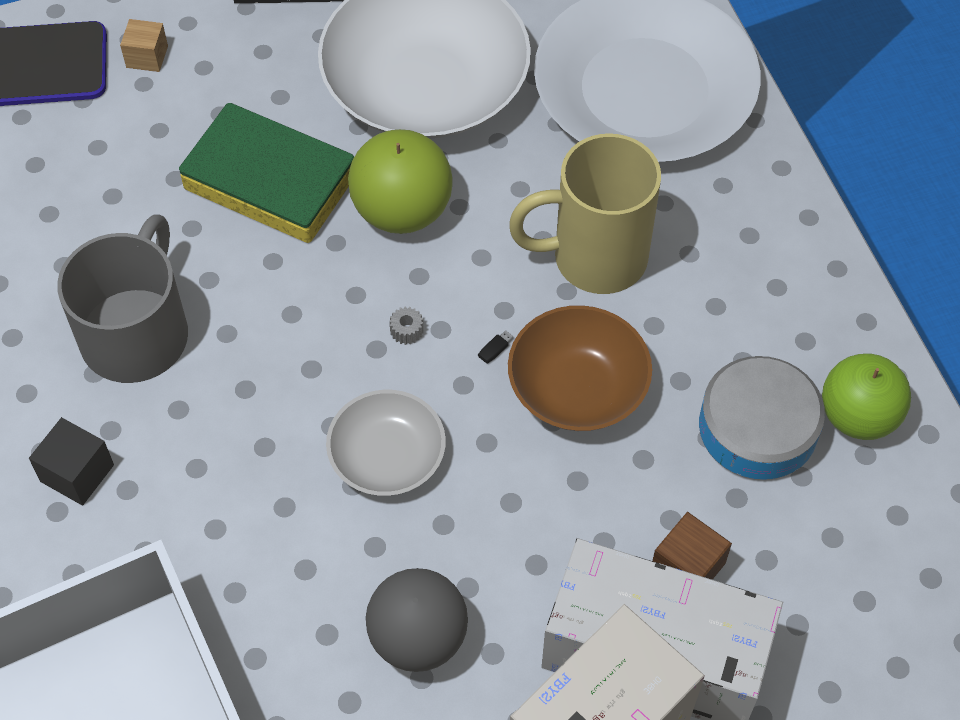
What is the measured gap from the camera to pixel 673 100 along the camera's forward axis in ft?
4.506

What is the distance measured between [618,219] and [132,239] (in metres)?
0.345

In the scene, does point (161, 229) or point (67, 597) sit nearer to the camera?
point (67, 597)

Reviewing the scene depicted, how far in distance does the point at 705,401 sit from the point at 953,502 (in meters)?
0.187

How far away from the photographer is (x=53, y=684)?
1129 millimetres

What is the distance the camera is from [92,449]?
46.37 inches

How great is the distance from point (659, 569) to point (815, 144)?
1.223 m

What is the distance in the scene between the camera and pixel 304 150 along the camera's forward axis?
1.319 m

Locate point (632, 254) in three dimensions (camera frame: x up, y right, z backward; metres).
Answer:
(0.077, 0.111, -1.249)

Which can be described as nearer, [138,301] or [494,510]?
[494,510]

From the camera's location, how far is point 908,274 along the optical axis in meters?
2.107

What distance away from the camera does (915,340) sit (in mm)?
1266

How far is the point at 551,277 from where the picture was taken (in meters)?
1.293

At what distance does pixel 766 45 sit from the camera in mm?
2290

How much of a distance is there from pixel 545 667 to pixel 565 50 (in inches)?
20.45

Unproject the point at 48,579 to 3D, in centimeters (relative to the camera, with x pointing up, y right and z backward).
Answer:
(-15.0, -29.4, -116.9)

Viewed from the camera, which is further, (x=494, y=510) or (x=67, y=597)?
(x=494, y=510)

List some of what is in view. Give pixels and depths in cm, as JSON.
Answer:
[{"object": "can", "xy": [761, 417], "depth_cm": 119.4}, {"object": "gear", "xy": [403, 320], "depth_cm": 126.6}]
